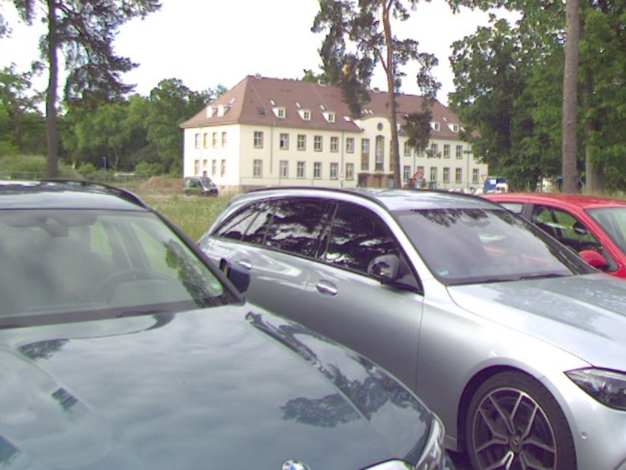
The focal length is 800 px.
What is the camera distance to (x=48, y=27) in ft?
140

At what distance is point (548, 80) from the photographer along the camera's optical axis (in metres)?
49.6

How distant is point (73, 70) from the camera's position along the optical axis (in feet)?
157

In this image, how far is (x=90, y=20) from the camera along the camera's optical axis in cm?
4906

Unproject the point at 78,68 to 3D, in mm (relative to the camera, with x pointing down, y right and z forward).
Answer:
(-9587, -13835, 48617)

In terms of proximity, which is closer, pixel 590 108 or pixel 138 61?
pixel 590 108

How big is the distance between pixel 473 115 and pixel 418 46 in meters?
18.0

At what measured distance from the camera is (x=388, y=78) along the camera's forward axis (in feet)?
189

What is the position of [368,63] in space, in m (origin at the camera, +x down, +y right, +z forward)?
(-12.45, 4.30, 59.69)

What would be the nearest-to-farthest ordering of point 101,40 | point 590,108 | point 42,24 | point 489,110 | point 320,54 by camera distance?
point 42,24 < point 590,108 < point 101,40 < point 320,54 < point 489,110

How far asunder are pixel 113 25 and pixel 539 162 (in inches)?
1583

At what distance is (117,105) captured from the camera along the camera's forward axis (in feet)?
157

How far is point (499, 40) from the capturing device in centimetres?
7403

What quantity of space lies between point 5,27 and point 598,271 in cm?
4760

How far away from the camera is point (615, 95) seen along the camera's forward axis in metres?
46.8

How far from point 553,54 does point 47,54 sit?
97.0 ft

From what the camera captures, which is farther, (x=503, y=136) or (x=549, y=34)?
(x=503, y=136)

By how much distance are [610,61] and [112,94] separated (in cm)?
3026

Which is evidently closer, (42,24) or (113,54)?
(42,24)

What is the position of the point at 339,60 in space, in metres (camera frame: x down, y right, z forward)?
(-12.54, 2.06, 59.28)

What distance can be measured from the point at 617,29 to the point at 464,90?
34.5 meters

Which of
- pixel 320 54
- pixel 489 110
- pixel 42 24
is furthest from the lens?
pixel 489 110

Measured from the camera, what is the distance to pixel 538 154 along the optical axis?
74.4 m
